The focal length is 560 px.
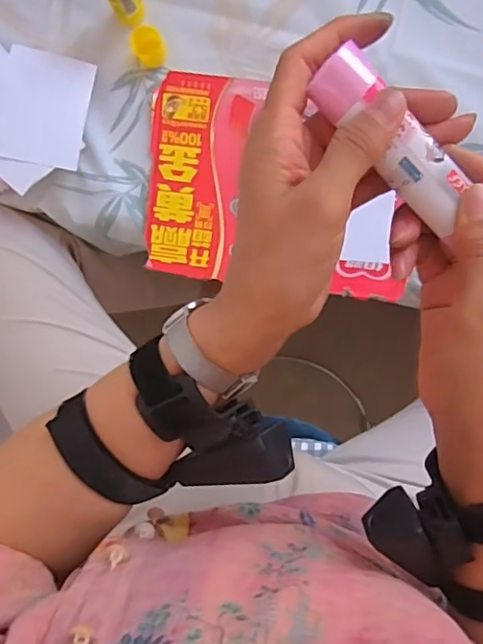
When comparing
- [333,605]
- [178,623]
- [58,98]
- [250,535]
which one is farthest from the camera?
[58,98]

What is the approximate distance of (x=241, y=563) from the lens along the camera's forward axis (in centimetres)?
28.6

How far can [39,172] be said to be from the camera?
1.892 feet

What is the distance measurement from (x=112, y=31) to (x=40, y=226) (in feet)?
0.694

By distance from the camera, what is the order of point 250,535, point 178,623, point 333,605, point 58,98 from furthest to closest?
point 58,98, point 250,535, point 333,605, point 178,623

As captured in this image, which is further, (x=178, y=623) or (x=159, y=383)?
(x=159, y=383)

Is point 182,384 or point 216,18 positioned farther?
point 216,18

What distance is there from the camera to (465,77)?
1.870 feet

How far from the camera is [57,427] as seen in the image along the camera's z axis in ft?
0.997

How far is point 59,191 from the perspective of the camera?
0.606m

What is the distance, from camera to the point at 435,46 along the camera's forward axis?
0.574 metres

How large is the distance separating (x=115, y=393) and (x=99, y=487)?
0.055 m

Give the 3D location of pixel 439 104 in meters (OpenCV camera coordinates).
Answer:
(0.100, -0.108, 0.282)

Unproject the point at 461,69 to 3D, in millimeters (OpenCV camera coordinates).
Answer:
(226, -256, 571)

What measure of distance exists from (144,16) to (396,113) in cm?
43.0

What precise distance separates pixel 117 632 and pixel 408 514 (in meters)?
0.155

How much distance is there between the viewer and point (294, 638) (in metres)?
0.244

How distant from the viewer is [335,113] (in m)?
0.269

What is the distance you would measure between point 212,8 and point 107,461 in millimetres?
491

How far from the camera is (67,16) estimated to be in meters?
0.605

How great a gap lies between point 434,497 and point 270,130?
215mm

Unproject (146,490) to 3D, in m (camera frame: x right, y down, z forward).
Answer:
(-0.054, 0.097, 0.320)

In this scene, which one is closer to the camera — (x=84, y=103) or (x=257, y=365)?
(x=257, y=365)
